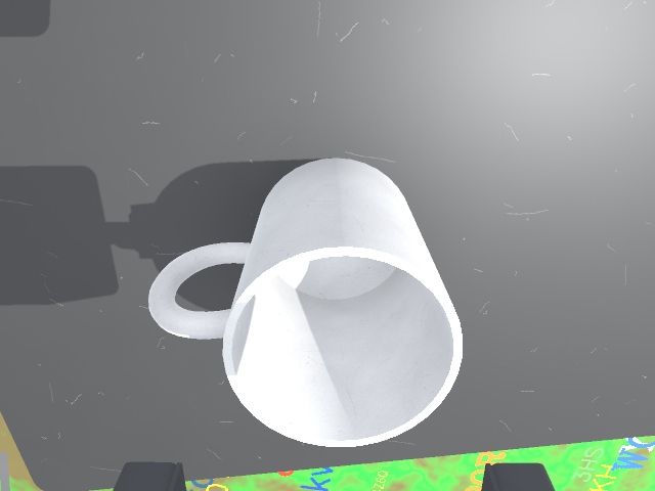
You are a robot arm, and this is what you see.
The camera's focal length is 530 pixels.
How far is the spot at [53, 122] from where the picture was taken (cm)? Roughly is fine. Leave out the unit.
25
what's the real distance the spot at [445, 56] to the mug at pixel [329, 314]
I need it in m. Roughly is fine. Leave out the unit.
0.13
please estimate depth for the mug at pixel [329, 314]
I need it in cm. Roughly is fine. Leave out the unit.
27
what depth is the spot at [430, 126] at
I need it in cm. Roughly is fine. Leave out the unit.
25
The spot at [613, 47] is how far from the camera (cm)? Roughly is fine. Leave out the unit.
24
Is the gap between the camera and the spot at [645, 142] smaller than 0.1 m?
no
